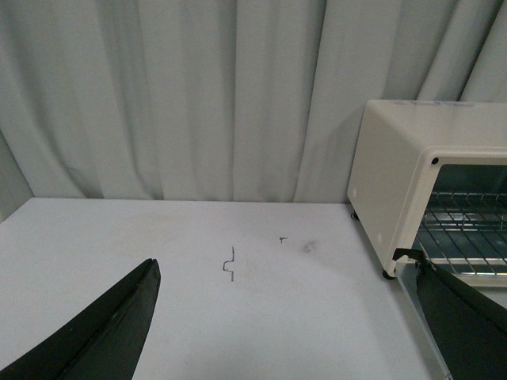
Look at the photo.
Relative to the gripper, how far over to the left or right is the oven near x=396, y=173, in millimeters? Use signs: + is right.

166

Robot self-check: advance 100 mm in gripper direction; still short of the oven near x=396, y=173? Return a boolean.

true

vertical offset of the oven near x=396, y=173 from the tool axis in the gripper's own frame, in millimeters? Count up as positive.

-100

